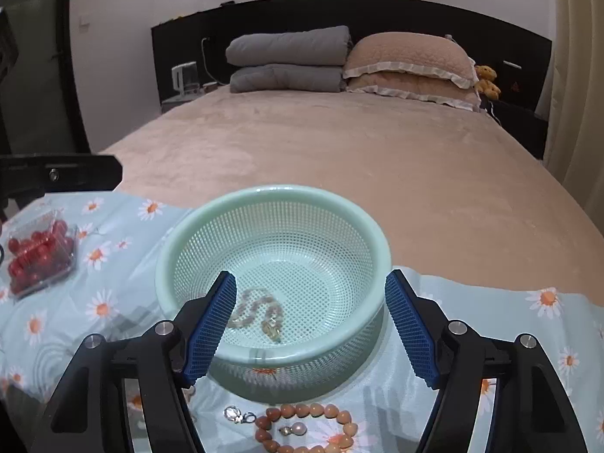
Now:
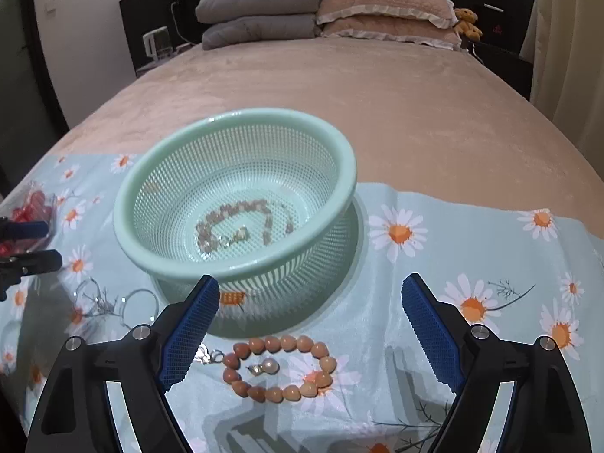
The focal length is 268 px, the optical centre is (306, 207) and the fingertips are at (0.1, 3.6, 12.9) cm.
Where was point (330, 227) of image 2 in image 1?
[369, 323]
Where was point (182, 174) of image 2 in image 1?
[220, 238]
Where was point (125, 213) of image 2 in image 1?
[167, 275]
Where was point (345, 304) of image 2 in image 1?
[369, 379]
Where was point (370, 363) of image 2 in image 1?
[386, 429]
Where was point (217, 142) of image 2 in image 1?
[255, 213]
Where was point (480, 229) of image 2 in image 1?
[492, 311]
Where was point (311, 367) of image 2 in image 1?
[335, 431]
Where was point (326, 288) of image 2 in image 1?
[352, 364]
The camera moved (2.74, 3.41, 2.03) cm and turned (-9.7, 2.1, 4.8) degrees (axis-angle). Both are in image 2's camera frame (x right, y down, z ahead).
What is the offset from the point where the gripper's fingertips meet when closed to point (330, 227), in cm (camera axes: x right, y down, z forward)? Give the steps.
Same point in image 1: (369, 323)
Lens distortion: too large to triangulate
Depth by eye ≈ 16.0 cm
Right of the camera = (x - centre x) · depth / focal length = (330 - 306) · 16.0 / 268 = 1.4 cm
Down from the camera = (y - centre y) · depth / focal length = (227 - 207) · 16.0 / 268 = 1.2 cm
Offset = (right, down, depth) - fingertips = (1.4, 1.2, 16.0) - (0.1, 3.6, 12.9) = (1.3, -2.4, 3.1) cm
If I closed now, would that point be between the fingertips? no
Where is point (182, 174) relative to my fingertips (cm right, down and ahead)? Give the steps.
Same point in image 1: (220, 238)
Lens distortion: too large to triangulate
Depth by eye ≈ 27.2 cm
Right of the camera ≈ -13.7 cm
Down from the camera ≈ -3.6 cm
Offset = (right, down, depth) - fingertips = (-13.7, -3.6, 27.2) - (0.1, 3.6, 12.9) = (-13.8, -7.2, 14.3) cm
If I closed now, would that point be between the fingertips? no
